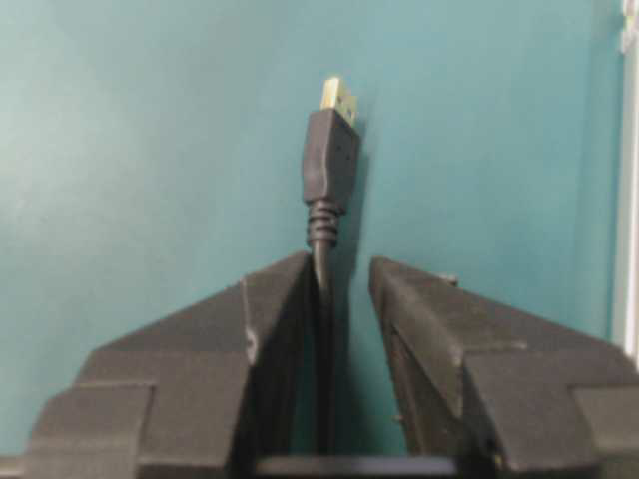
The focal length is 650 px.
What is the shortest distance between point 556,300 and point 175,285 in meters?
0.084

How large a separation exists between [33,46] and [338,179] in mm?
88

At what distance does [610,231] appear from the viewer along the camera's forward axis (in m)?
0.150

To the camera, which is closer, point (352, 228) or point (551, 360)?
point (551, 360)

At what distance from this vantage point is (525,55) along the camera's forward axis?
173 mm

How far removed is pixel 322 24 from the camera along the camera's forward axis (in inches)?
6.76

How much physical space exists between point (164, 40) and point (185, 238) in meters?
0.057

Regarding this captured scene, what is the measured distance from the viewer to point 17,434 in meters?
0.133

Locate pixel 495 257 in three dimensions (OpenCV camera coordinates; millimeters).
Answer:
(41, 2, 146)

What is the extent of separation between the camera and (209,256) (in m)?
0.145

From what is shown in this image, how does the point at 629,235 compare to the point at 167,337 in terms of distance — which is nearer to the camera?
the point at 167,337

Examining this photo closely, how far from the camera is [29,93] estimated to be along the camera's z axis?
162mm

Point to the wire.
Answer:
[328, 161]

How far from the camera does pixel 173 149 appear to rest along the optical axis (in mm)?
156

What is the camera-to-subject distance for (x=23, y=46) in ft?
0.554

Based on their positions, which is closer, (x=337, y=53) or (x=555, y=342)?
(x=555, y=342)

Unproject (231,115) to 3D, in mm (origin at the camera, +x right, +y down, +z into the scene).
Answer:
(-21, -33, 160)
